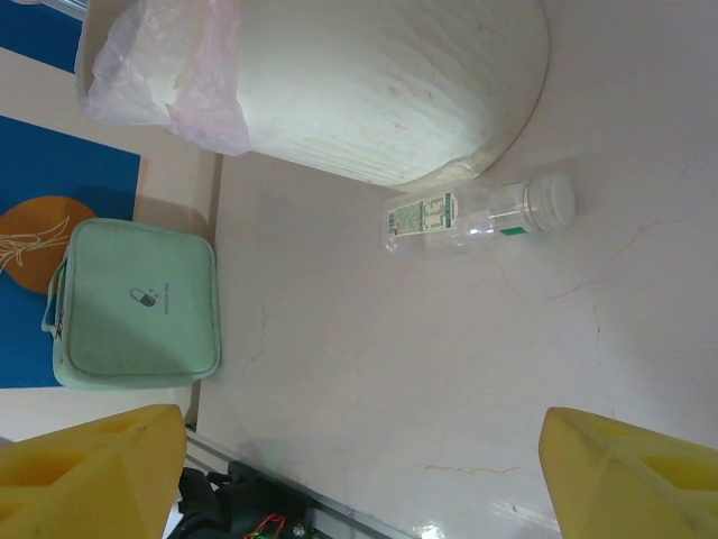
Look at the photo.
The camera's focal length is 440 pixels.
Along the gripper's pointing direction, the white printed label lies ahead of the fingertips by 279 mm.
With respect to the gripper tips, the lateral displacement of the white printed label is 60 mm right.
